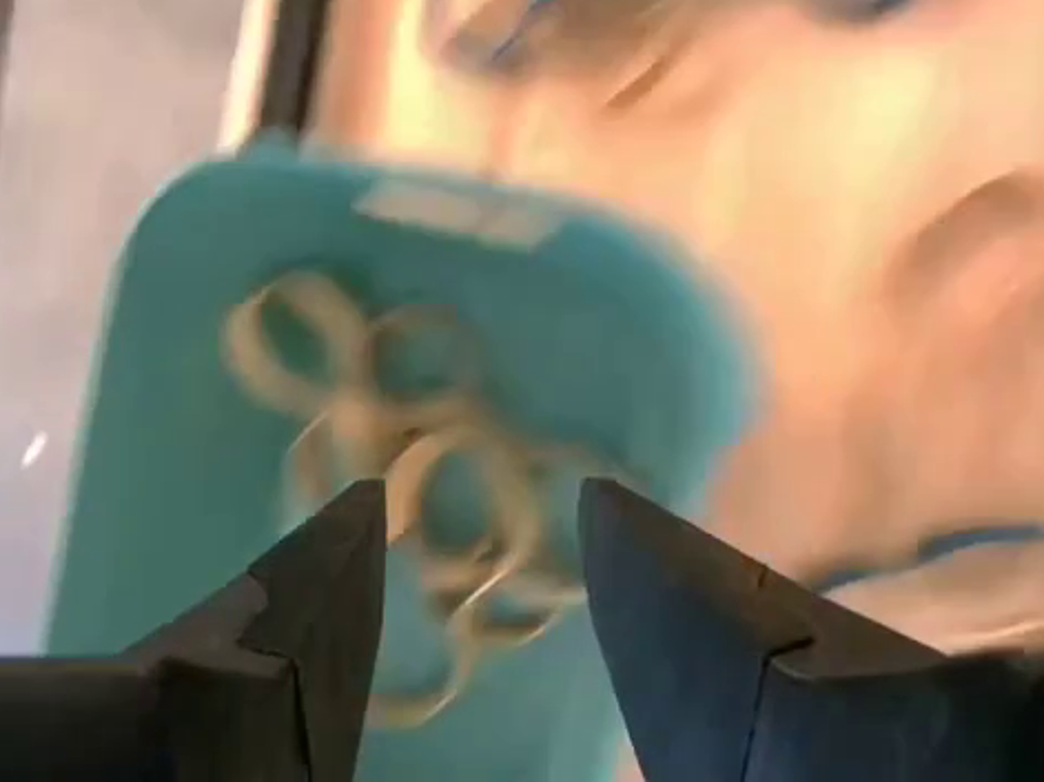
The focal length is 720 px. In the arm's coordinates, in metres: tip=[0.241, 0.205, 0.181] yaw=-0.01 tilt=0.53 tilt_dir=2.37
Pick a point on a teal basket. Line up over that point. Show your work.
Teal basket: pixel (615, 362)
Going straight down, the gripper lands at: (637, 440)
Offset right in the image ≈ -0.008 m
Offset up in the image ≈ 0.031 m
Image right, in the arm's axes = (cos(yaw), sin(yaw)) = (cos(-0.01), sin(-0.01)) = (1.000, -0.010)
Image up, in the arm's axes = (-sin(yaw), cos(yaw)) = (0.010, 1.000)
Move = offset right × image right + offset up × image up = -0.008 × (1.000, -0.010) + 0.031 × (0.010, 1.000) = (-0.008, 0.031) m
Goal = tip + move = (0.241, 0.205) + (-0.008, 0.031) = (0.233, 0.236) m
Length of the move = √((-0.008)² + 0.031²) = 0.032 m
Lined up already (within 0.02 m)? 0.032 ≥ 0.02, so no
